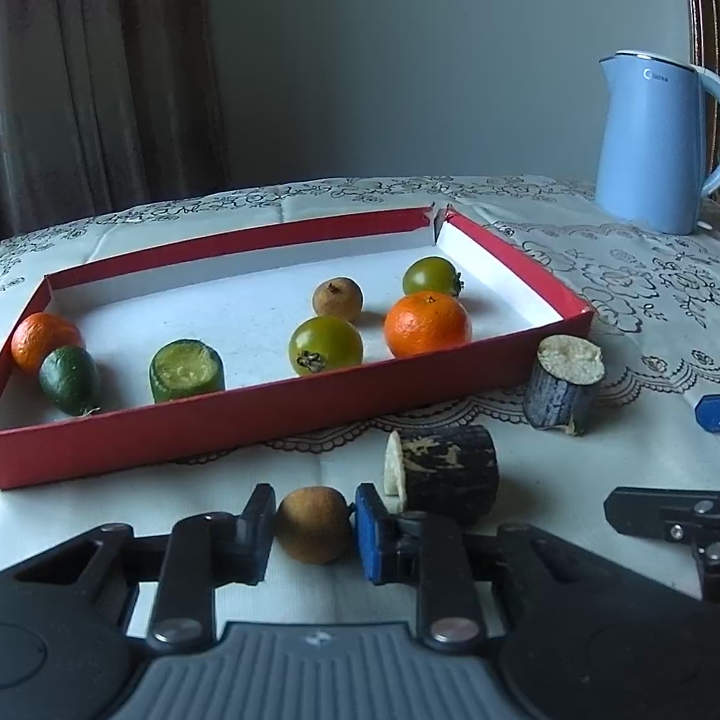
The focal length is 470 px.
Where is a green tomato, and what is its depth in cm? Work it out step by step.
Location: (325, 343)
Edges: (288, 350), (360, 336)
Size in the image = √((360 - 288)² + (350 - 336)²) = 73 px
Actual size ≈ 3.4 cm
Depth = focal length × actual size / size in the image = 470 × 3.4 / 73 = 21.9 cm
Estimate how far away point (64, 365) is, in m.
0.211
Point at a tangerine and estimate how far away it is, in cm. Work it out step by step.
Location: (427, 320)
Edges: (384, 330), (466, 312)
Size in the image = √((466 - 384)² + (330 - 312)²) = 84 px
Actual size ≈ 4.2 cm
Depth = focal length × actual size / size in the image = 470 × 4.2 / 84 = 23.5 cm
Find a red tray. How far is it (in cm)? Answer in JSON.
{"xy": [132, 303], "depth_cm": 31.7}
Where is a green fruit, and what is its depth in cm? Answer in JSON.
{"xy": [69, 375], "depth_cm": 20.8}
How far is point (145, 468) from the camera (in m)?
0.192
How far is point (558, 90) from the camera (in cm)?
88.6
